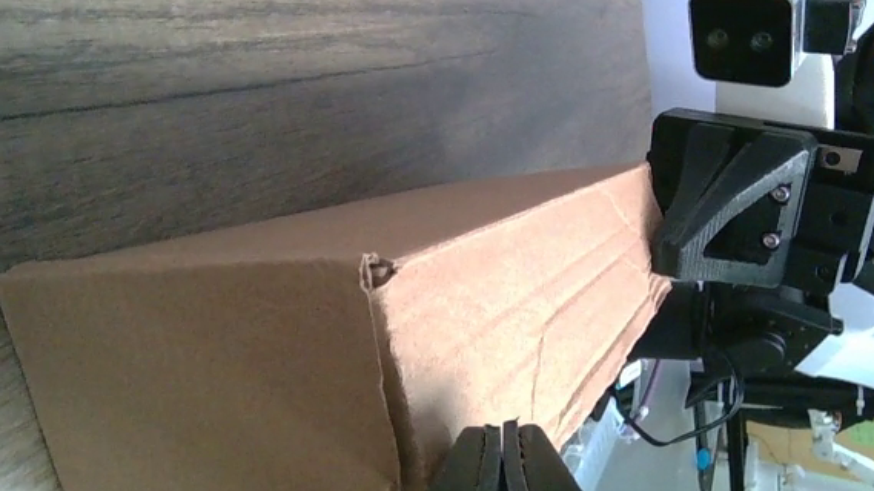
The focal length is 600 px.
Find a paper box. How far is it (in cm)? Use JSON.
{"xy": [264, 385], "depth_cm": 8.6}
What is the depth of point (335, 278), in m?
0.077
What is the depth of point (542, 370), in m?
0.124
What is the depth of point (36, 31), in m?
0.125
